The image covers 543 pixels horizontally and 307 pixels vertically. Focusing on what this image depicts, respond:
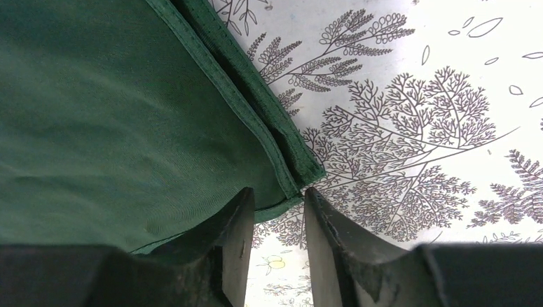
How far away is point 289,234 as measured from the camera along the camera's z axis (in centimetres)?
18.4

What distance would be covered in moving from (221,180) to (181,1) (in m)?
0.085

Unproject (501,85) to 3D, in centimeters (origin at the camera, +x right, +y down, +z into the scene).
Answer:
(9.3, -2.8, 11.9)

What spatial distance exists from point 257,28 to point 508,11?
0.294ft

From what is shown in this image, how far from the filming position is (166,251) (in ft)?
0.242

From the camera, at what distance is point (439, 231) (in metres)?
0.172

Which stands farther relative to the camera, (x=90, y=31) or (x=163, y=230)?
(x=163, y=230)

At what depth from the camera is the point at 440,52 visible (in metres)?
0.114

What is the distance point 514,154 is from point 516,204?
35 millimetres

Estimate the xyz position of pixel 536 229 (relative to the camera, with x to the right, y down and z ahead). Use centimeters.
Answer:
(14.9, 4.3, 16.4)

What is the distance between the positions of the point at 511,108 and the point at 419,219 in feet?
0.240

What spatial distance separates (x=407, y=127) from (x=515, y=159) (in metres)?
0.057

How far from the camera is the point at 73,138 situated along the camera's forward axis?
151 mm

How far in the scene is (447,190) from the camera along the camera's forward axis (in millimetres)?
153

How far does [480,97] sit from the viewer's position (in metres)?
0.123

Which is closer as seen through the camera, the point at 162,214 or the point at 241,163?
the point at 241,163

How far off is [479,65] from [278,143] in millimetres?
88

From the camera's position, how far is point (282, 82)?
0.418 feet

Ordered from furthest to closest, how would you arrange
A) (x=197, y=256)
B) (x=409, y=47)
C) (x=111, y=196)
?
(x=111, y=196) > (x=409, y=47) > (x=197, y=256)

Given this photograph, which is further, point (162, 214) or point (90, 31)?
point (162, 214)

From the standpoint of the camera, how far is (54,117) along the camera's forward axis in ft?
0.476

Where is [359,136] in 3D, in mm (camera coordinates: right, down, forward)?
(41, -8, 139)

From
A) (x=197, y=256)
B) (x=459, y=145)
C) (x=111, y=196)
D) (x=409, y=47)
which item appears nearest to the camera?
(x=197, y=256)
